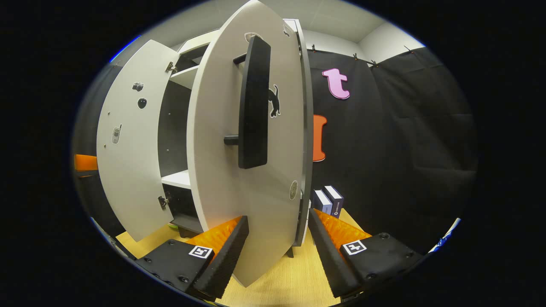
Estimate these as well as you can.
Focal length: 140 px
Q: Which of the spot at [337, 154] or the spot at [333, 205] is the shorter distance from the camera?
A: spot at [333, 205]
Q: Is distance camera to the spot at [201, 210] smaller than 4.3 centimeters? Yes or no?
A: No.
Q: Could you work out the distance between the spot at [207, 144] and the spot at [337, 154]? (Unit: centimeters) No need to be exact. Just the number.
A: 77
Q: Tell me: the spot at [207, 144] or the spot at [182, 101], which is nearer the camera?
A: spot at [207, 144]
